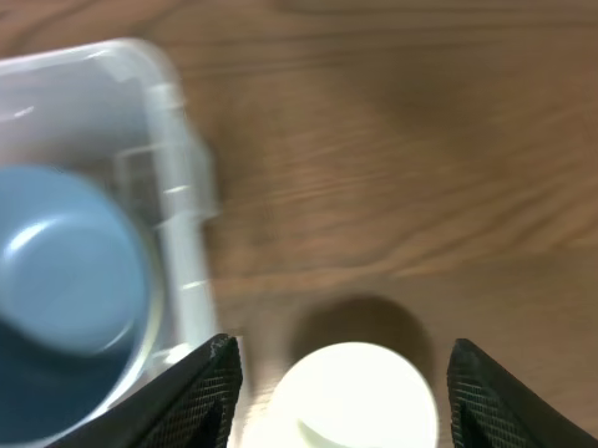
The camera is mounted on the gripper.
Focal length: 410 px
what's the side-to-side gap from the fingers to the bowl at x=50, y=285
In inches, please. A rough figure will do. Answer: 9 to the left
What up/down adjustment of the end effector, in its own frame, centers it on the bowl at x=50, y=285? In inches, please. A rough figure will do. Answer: 4 down
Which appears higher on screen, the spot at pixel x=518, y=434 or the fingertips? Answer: the fingertips
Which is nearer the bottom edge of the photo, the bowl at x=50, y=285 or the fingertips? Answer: the fingertips
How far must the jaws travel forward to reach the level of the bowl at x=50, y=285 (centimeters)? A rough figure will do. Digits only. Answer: 18
